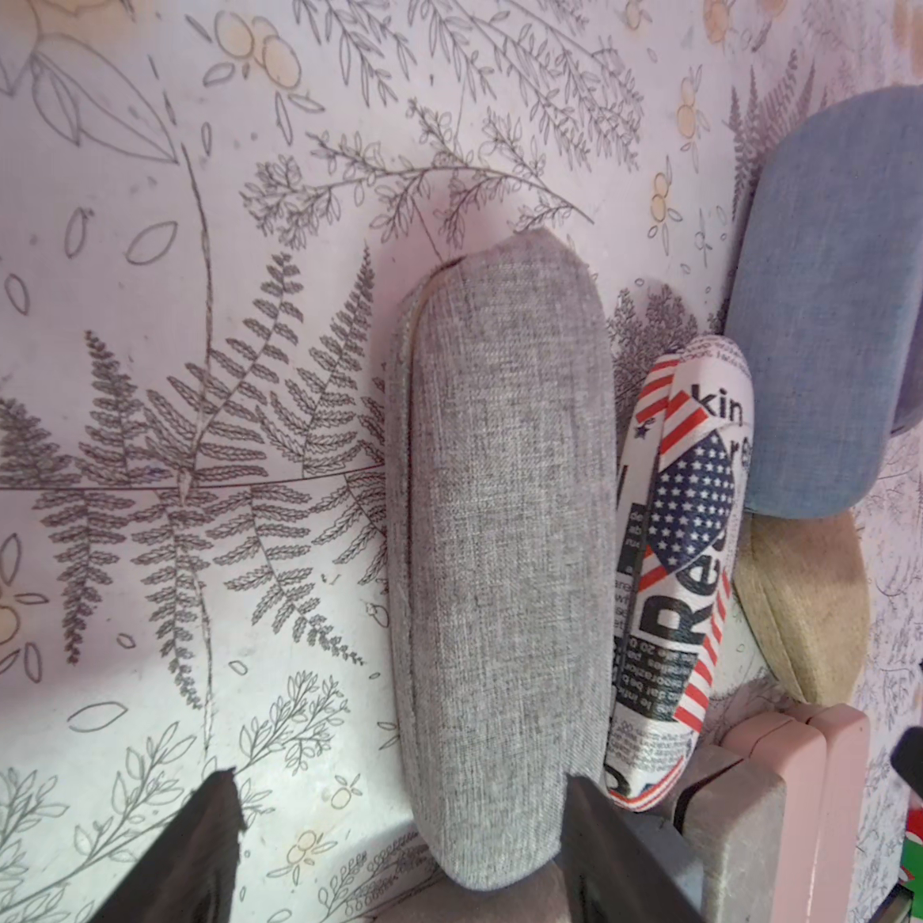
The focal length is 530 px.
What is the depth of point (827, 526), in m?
0.241
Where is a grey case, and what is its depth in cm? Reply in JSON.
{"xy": [496, 559], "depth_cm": 13.1}
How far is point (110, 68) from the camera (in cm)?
10.2
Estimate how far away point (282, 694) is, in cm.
13.5
